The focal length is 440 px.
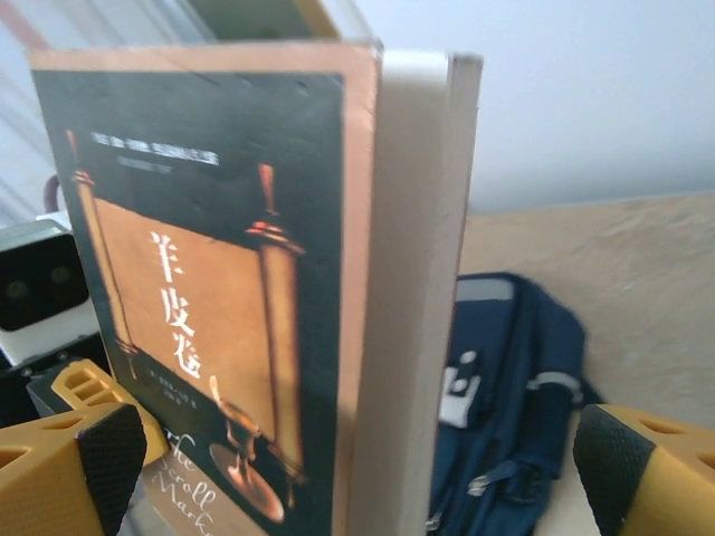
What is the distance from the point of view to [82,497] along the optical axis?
75mm

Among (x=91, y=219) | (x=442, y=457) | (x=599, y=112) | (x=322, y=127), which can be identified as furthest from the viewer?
(x=599, y=112)

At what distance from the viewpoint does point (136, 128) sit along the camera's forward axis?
0.111 metres

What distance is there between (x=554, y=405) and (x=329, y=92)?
408mm

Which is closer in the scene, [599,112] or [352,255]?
[352,255]

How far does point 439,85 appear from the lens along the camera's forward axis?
0.226 feet

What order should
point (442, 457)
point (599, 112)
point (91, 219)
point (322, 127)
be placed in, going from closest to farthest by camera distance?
1. point (322, 127)
2. point (91, 219)
3. point (442, 457)
4. point (599, 112)

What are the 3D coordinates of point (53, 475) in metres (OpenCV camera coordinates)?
(-0.049, 0.033, 0.069)

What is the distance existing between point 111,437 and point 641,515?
97 millimetres

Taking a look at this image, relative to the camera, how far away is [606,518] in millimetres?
84

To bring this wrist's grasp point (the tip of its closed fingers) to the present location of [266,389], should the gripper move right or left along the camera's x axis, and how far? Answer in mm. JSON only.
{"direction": "left", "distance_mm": 25}

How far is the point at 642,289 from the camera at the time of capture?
1.572ft

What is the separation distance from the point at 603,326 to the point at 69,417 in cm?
51.0

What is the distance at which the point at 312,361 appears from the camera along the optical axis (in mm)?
97

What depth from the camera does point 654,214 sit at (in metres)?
0.542

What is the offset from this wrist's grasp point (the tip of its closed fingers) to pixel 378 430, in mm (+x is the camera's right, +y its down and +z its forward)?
(3, 1, 5)

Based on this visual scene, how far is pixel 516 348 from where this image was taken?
464mm

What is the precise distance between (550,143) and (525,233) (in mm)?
139

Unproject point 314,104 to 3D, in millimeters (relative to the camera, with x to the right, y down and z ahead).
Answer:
(-8, -28, 74)

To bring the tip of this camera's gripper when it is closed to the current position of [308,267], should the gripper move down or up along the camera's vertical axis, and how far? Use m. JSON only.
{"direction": "up", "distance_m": 0.036}

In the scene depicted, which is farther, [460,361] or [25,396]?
[460,361]

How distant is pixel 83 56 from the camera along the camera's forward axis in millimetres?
115

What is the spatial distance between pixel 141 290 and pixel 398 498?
3.95 inches

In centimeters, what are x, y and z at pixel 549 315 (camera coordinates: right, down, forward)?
(20.2, 5.2, 46.3)

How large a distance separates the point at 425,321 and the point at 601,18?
0.569 meters

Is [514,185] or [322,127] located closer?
[322,127]

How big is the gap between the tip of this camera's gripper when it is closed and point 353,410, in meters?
0.005
